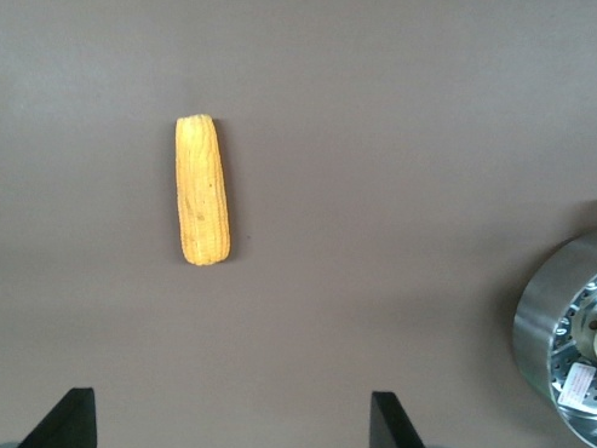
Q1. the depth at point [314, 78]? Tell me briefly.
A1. Relative to the camera, point [314, 78] sits at a depth of 19.3in.

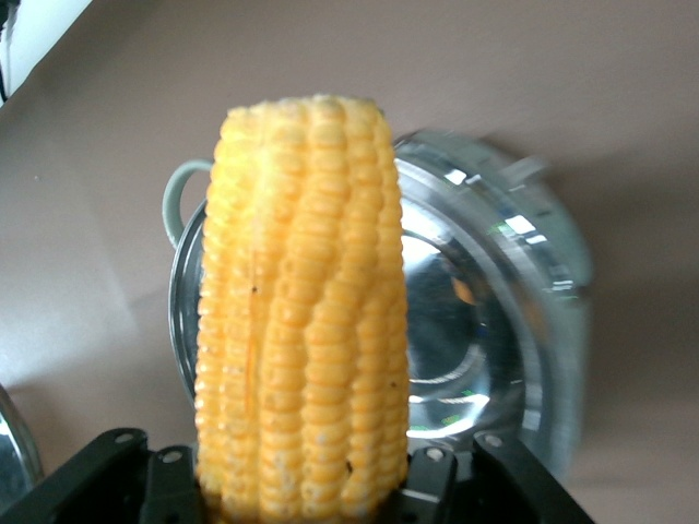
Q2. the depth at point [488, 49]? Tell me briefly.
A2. Relative to the camera, point [488, 49] sits at a depth of 10.7in.

